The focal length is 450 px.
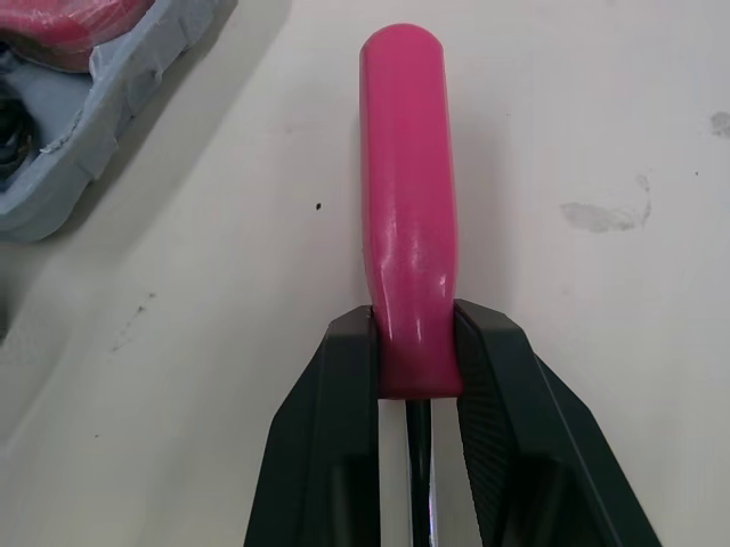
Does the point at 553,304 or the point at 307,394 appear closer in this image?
the point at 307,394

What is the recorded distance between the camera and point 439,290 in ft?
0.299

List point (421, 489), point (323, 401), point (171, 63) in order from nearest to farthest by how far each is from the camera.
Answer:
point (323, 401), point (421, 489), point (171, 63)

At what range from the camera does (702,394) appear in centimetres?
10.4

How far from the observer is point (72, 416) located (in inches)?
4.23

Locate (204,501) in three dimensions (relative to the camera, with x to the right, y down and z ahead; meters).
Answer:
(-0.037, 0.051, 0.100)

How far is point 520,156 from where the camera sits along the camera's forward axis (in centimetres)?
12.8

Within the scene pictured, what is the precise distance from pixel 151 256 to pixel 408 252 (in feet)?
0.240

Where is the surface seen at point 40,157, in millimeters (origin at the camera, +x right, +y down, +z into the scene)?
(-82, -30, 110)

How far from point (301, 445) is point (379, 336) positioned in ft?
0.106

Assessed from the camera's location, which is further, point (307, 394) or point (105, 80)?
point (105, 80)

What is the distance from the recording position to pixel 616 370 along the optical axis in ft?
0.349

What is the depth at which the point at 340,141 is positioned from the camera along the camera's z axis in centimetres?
13.1

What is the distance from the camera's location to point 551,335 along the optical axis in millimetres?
110

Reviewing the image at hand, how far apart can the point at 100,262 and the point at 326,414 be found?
91 mm

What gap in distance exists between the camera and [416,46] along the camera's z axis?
10.5 centimetres

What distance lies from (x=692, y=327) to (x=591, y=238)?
0.105 ft

